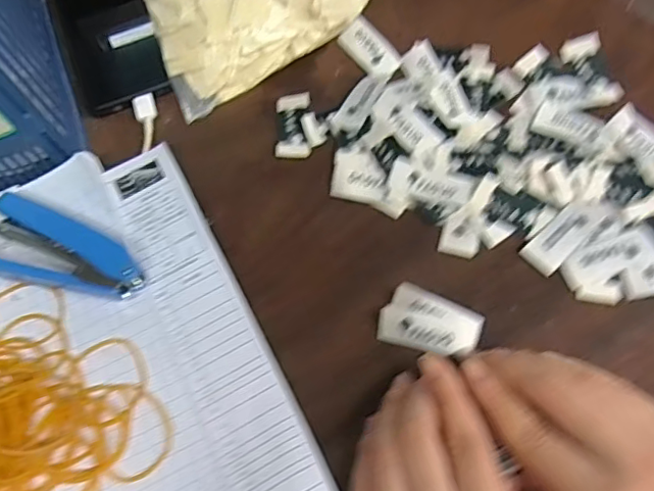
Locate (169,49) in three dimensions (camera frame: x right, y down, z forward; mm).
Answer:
(-103, -128, 382)

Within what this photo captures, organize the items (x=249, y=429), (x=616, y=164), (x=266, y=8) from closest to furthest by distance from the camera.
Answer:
(x=249, y=429) < (x=616, y=164) < (x=266, y=8)

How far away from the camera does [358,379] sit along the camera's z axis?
0.31 m

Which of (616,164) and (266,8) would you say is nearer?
(616,164)

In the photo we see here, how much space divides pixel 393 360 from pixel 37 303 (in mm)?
194

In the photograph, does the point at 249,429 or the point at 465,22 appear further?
the point at 465,22

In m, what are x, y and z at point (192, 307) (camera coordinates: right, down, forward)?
(-0.073, 0.034, 0.314)

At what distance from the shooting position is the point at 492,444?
0.26 metres

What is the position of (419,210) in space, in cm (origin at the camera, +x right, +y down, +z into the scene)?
(5.4, -2.0, 33.9)

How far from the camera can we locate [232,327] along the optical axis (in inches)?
12.19

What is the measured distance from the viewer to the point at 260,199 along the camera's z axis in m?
0.36

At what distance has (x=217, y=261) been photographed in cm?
32.1

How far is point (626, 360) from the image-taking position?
0.970ft

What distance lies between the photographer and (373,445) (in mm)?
272

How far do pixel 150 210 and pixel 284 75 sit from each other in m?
0.13

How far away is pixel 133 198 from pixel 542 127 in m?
0.24

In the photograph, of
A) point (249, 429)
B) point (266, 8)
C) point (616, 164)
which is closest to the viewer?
point (249, 429)

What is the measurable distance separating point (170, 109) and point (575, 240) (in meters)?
0.26

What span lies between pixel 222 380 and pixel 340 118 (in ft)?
0.57

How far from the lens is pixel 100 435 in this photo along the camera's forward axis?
282 millimetres

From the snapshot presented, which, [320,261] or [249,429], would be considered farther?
[320,261]

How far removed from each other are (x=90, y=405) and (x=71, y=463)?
0.03 m

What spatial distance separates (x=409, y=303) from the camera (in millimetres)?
309
